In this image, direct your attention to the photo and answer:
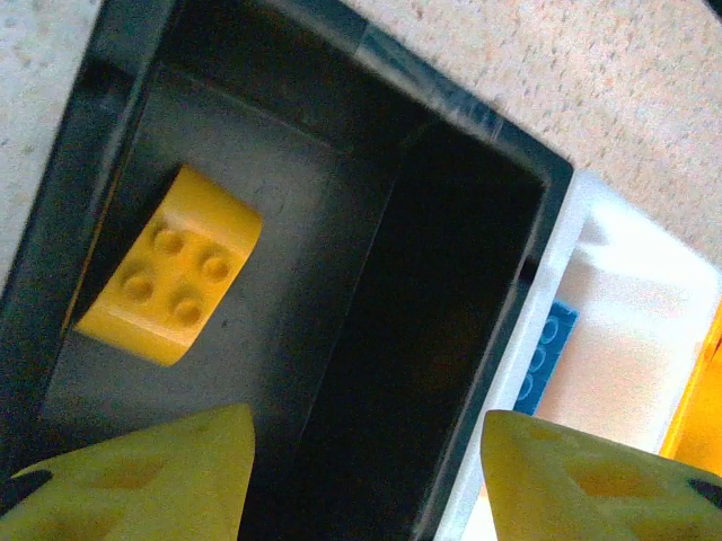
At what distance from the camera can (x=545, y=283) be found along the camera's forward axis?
132mm

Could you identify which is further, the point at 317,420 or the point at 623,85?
the point at 623,85

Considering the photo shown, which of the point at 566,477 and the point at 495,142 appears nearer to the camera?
the point at 566,477

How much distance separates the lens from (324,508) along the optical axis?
16.3 cm

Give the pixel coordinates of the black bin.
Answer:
(441, 260)

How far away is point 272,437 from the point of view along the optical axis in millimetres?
182

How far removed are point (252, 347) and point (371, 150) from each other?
9.0 cm

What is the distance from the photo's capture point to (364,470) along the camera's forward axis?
152mm

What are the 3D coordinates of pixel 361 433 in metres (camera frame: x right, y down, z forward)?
(0.000, 0.059, 0.158)

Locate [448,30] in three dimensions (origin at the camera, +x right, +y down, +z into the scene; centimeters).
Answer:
(3.7, -10.2, 18.6)

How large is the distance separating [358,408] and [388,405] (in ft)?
0.056

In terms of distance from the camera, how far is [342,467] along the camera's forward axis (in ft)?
0.530

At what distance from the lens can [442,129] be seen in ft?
0.394

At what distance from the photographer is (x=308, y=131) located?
6.37 inches

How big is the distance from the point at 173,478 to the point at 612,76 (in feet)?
0.915

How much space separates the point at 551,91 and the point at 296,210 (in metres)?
0.149

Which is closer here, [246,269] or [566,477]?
[566,477]

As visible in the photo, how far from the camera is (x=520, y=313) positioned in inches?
5.11
